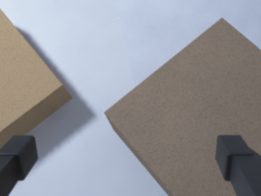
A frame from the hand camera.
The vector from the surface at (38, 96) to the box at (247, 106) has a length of 0.195 metres.
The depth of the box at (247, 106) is 0.228 metres.
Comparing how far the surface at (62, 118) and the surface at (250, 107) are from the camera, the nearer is the surface at (250, 107).
